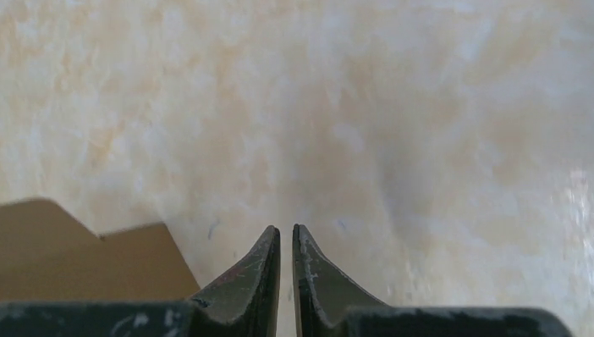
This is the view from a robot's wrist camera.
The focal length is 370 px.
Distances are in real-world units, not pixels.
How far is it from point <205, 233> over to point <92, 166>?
149 millimeters
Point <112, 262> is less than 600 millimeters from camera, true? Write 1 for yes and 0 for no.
1
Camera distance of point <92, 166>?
352 millimeters
